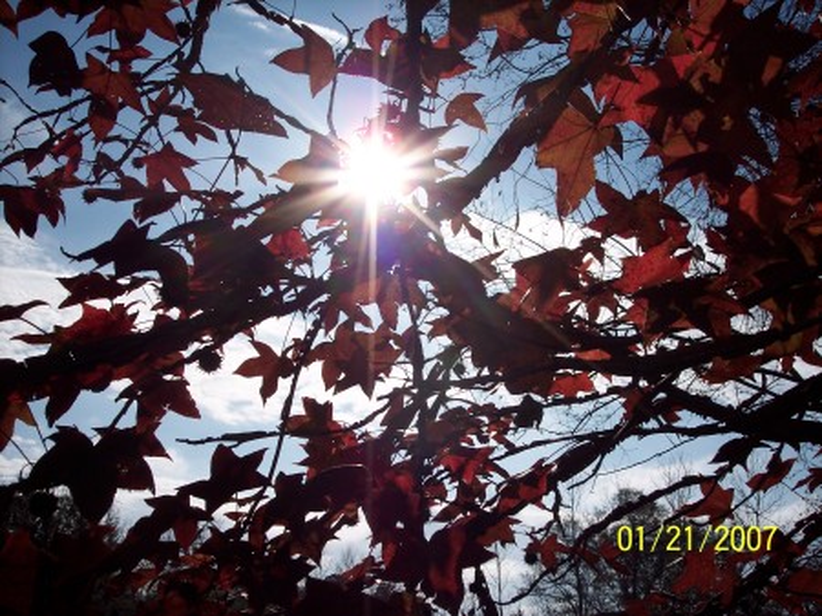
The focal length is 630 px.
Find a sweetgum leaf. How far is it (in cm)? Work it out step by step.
Position in the image: (309, 59)
Opposite edges: (300, 26), (329, 83)
Size in the image = sqrt((329 - 300)**2 + (83 - 26)**2) = 64 px
Real size ~ 7.0 cm
Depth = focal length * real size / size in the image = 630 * 7.0 / 64 = 68.9 cm
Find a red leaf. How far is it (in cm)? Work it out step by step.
Position in the image: (574, 152)
Opposite edges: (561, 214), (585, 97)
Size in the image = sqrt((585 - 561)**2 + (214 - 97)**2) = 119 px
Real size ~ 11.5 cm
Depth = focal length * real size / size in the image = 630 * 11.5 / 119 = 60.9 cm
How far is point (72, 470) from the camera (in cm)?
60.4
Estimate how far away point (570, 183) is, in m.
0.61
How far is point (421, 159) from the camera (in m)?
0.66
